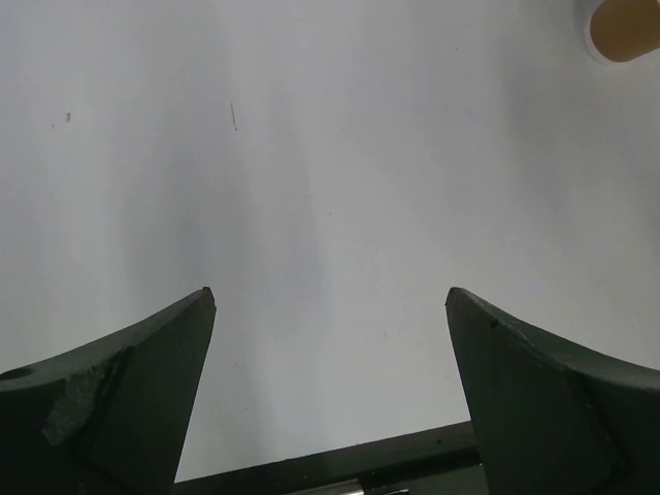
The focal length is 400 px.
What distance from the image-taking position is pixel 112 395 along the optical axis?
0.082 meters

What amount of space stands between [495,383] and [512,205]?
0.339 metres

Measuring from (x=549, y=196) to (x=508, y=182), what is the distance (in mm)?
47

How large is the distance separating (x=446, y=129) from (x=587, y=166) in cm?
16.1

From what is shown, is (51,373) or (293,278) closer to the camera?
(51,373)

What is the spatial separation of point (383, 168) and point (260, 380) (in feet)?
0.742

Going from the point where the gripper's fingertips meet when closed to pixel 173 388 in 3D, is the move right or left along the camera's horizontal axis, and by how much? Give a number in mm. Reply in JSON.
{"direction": "left", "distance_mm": 43}

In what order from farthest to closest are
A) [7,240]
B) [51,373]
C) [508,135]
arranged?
[508,135] > [7,240] > [51,373]

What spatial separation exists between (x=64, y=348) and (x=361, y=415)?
0.266m

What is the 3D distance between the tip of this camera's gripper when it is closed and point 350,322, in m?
0.232

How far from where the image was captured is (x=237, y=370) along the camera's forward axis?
35.8cm

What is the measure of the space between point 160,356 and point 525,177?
15.77 inches

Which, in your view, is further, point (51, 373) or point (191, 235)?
point (191, 235)

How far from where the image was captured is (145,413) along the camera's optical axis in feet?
0.315

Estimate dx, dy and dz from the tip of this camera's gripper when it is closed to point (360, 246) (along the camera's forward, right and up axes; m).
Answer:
(0.230, 0.027, 0.021)

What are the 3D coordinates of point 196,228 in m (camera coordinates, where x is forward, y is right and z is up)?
(0.357, -0.122, 0.020)

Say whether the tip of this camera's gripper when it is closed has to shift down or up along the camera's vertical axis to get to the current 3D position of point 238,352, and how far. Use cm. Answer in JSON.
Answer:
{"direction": "down", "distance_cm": 7.3}

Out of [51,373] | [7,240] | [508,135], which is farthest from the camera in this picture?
[508,135]

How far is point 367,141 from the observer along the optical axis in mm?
383

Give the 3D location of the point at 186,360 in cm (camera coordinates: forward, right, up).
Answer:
(12.1, -4.4, -3.3)

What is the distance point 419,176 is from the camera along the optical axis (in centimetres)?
39.0

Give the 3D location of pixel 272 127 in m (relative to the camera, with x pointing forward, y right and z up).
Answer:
(0.370, -0.056, 0.113)

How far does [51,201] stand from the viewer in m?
0.339

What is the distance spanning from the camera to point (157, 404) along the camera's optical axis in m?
0.102

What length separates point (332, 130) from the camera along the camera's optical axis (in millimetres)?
378

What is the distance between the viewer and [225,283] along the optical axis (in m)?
0.359
